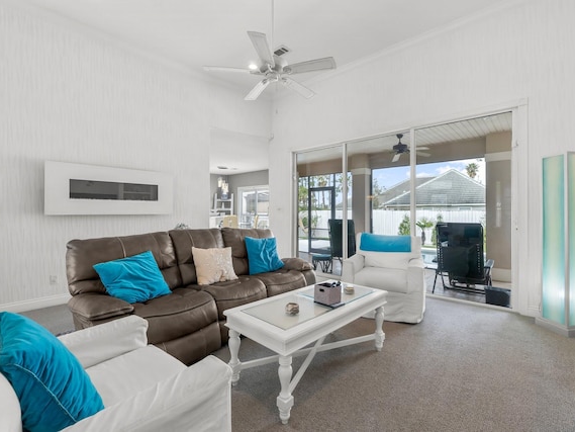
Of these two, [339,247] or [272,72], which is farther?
[339,247]

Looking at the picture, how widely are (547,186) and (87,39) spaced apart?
557 centimetres

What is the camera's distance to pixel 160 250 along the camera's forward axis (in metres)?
2.85

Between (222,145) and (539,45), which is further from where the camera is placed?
(222,145)

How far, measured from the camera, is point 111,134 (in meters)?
4.09

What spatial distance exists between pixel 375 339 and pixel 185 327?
4.92ft

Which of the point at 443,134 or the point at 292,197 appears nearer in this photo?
the point at 443,134

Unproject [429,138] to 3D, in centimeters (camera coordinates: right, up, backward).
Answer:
(194, 106, -393)

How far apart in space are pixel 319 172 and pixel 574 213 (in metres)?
3.51

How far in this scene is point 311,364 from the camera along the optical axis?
2.19 metres

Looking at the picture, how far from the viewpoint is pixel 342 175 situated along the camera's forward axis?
5.00 meters

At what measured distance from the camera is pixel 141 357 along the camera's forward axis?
4.77 ft

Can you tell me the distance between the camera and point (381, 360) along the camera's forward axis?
2224mm

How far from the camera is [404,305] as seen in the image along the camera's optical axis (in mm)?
2965

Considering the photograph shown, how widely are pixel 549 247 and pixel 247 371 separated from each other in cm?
301

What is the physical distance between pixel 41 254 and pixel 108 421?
3690 mm

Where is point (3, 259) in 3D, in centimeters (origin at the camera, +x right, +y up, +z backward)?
(-312, -48, -337)

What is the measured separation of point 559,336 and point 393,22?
149 inches

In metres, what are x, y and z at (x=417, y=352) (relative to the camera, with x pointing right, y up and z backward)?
(1.05, -1.10, -2.34)

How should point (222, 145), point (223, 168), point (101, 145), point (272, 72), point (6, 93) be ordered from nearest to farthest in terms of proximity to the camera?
point (272, 72) → point (6, 93) → point (101, 145) → point (222, 145) → point (223, 168)

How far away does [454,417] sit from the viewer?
1610 millimetres

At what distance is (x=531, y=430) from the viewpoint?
59.2 inches

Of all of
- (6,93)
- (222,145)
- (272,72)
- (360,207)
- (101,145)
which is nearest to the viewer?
(272,72)
